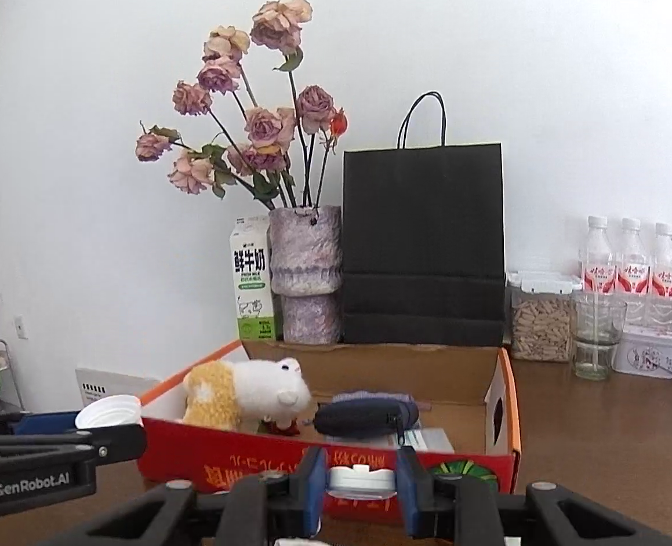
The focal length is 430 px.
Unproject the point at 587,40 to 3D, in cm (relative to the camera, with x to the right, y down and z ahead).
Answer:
(42.2, -43.6, 58.6)

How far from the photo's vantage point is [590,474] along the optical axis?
301 millimetres

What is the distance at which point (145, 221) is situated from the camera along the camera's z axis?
39.17 inches

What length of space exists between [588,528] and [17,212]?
5.588 ft

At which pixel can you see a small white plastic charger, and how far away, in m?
(362, 480), 0.125 m

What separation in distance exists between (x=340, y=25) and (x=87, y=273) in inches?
36.69

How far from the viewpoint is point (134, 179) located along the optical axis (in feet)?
3.264

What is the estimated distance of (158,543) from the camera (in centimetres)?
5.9

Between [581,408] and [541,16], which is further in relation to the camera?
[541,16]

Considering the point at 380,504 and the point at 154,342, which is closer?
the point at 380,504

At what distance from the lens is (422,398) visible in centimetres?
48.2

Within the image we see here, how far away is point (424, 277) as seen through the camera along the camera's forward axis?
2.127ft

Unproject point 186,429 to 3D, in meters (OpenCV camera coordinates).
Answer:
(-0.119, 0.119, 0.309)

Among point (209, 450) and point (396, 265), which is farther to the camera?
point (396, 265)

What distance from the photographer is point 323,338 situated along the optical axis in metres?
0.738

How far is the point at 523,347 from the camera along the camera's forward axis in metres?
0.605

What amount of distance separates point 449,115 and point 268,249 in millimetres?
397

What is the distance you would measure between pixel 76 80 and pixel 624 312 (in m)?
1.458
